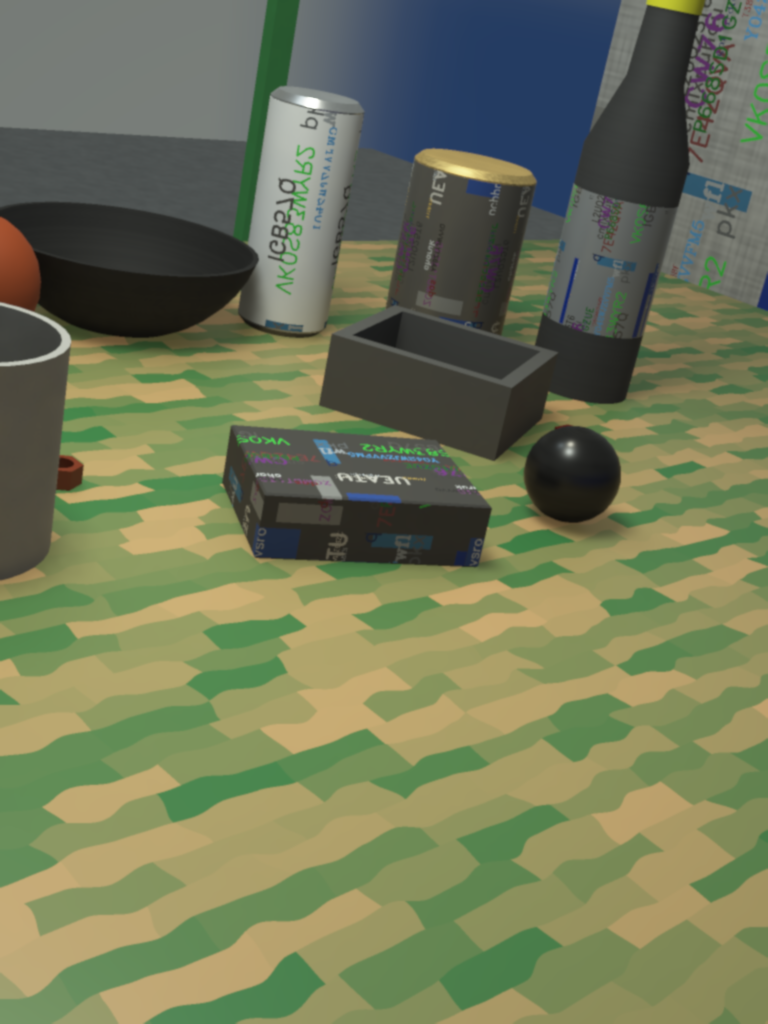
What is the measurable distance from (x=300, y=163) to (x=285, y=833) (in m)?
0.47

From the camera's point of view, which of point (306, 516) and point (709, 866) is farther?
point (306, 516)

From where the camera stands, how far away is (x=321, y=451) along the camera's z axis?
545 mm

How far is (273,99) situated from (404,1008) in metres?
0.55

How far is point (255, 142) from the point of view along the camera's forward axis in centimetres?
320.0

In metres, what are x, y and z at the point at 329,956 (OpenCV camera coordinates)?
(-0.013, 0.105, 0.318)

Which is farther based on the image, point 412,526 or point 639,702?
point 412,526

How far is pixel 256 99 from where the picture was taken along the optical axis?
317.5 centimetres

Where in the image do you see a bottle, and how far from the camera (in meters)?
(622, 214), 0.732 meters

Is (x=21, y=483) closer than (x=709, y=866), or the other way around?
(x=709, y=866)

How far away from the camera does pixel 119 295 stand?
0.68 meters

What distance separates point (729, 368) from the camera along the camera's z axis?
910mm

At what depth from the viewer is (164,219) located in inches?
31.36

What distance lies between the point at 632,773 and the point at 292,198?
1.423ft

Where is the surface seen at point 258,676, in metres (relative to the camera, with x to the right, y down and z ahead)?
(-0.040, 0.052, 0.429)

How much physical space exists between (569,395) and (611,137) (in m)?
0.14

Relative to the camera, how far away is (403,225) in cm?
80.4

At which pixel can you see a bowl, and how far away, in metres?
(131, 249), 0.795 metres

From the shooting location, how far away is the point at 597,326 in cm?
75.6
